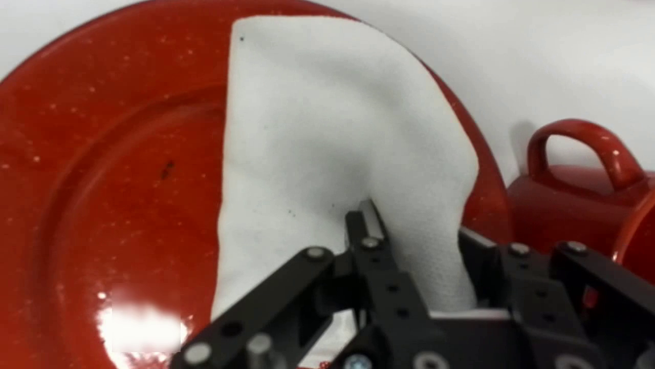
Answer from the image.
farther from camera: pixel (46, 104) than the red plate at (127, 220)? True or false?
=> false
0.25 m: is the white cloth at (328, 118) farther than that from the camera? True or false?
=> false
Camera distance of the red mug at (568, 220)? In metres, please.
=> 0.173 m
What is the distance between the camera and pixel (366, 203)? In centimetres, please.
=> 15.8 cm
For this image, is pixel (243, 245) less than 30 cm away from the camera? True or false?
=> true
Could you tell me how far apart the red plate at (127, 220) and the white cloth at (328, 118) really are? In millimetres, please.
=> 105 mm
